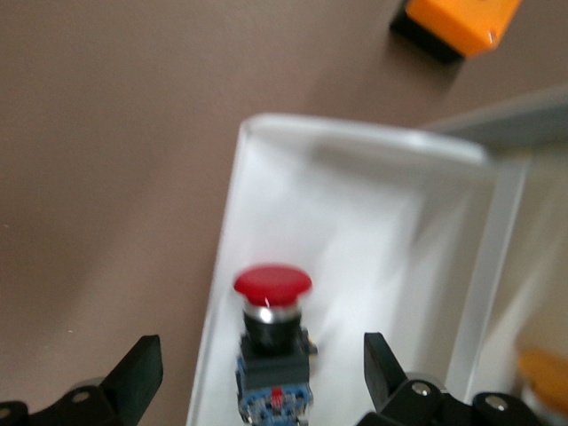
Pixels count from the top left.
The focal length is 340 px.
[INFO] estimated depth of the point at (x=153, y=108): 30.6 centimeters
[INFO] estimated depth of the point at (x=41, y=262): 30.6 centimeters
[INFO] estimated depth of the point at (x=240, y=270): 18.9 centimeters
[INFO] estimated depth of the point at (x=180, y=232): 32.5 centimeters
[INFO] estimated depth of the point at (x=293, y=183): 18.7 centimeters
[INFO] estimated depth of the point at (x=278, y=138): 17.3 centimeters
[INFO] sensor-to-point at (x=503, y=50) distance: 35.7 centimeters
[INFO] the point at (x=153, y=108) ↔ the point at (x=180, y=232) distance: 11.4 centimeters
